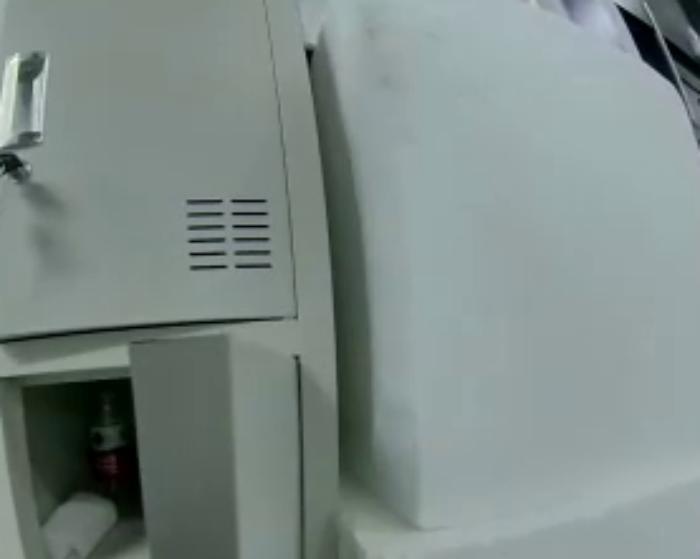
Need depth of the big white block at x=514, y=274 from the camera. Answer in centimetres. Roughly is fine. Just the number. 32
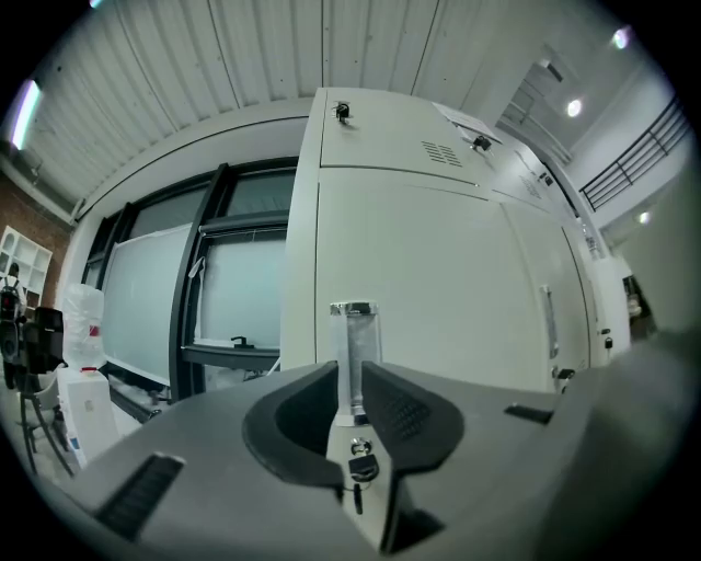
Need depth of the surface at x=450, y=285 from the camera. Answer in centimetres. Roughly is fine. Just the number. 16
